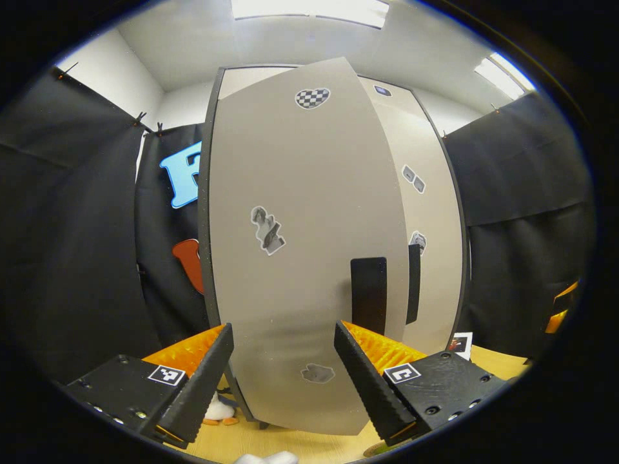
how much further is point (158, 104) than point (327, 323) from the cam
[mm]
The range offset of point (158, 104) beyond point (327, 323) is 869 millimetres.
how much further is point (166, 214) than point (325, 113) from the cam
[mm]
The range offset of point (166, 214) beyond point (325, 113) is 564 millimetres.
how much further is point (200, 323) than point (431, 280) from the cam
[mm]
The range offset of point (200, 323) beyond point (431, 280) is 503 millimetres.
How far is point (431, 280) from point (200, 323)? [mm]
The real-world distance between point (431, 280) and point (200, 323) is approximately 1016 millimetres.
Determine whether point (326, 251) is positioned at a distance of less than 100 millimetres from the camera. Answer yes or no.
No.
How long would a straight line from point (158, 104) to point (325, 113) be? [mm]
Measured in 3D, the distance from point (158, 104) to point (325, 113) is 1921 millimetres.
